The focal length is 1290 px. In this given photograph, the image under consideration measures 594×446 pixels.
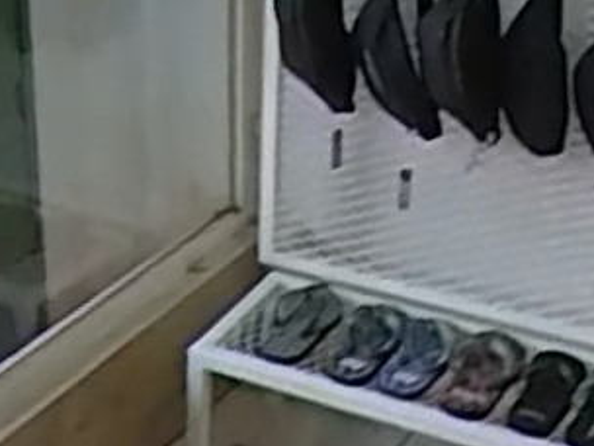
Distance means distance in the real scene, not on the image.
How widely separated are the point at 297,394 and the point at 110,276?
45.4 centimetres

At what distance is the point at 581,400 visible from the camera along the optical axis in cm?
208.3

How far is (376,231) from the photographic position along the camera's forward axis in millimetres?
2398

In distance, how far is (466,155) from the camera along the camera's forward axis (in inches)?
88.74

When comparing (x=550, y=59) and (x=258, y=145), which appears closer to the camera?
(x=550, y=59)

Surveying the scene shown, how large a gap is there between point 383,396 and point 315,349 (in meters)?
0.177

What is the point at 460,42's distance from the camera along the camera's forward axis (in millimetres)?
2180

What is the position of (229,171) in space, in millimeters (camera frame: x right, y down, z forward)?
(-131, -102, 2537)

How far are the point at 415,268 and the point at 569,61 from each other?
50.4 centimetres

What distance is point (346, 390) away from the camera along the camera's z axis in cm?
222.7

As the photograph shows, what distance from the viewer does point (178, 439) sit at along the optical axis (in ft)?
7.774

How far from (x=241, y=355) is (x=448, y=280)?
40.0cm

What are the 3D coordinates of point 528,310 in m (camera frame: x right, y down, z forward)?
(0.412, 0.155, 2.294)

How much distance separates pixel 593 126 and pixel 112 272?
953 millimetres

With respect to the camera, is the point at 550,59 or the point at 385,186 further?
the point at 385,186

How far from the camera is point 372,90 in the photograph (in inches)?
87.52

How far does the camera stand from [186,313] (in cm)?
233.4

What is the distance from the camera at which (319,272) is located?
2.480 meters

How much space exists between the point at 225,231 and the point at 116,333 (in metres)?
0.397

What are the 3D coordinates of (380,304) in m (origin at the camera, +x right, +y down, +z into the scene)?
(0.154, 0.150, 2.401)
